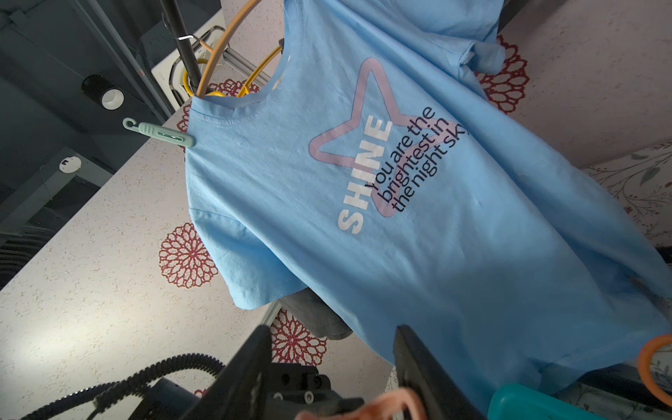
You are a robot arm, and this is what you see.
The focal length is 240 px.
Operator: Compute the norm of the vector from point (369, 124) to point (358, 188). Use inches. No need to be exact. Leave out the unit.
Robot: 3
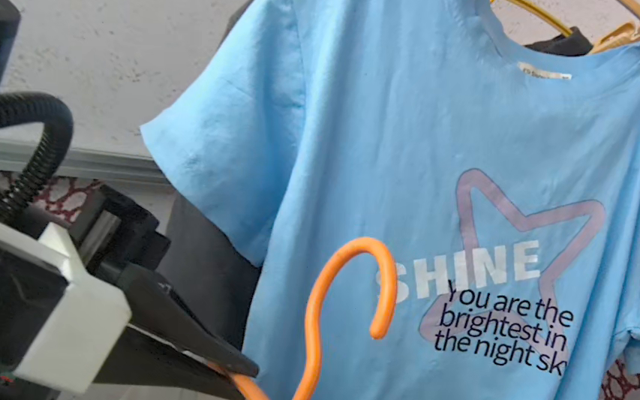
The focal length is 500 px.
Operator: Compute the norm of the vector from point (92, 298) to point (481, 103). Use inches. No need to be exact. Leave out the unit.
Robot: 11
